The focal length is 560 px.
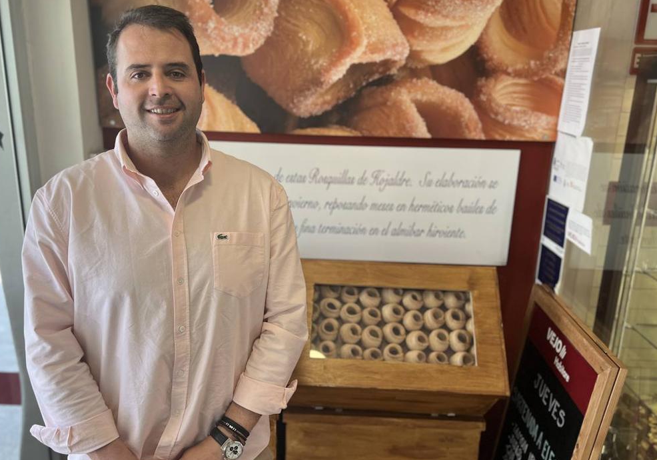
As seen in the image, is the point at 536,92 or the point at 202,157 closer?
the point at 202,157

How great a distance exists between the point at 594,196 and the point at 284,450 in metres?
1.41

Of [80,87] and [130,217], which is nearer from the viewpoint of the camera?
[130,217]

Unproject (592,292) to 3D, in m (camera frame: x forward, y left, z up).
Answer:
(1.94, -0.91, -0.22)

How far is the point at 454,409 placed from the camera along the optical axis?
1.89 m

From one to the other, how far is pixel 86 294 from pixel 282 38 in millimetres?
1165

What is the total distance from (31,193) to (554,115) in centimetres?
185

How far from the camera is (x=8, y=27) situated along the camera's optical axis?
174 cm

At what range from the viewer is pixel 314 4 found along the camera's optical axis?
75.7 inches

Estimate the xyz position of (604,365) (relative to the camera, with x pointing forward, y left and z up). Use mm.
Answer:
(1485, -729, -359)

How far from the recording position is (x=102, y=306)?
1.21 meters

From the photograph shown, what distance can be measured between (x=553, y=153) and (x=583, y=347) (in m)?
0.80

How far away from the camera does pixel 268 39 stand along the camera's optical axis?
1952 millimetres

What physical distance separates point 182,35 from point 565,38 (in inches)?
54.9

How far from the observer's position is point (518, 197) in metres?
2.14

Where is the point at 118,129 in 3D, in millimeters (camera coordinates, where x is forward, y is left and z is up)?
(2037, 774, 370)

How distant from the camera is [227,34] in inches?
76.4

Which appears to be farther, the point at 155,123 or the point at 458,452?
the point at 458,452

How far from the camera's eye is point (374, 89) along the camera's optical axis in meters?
2.00

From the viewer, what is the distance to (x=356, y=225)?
2126 millimetres

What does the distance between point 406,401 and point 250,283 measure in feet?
2.78
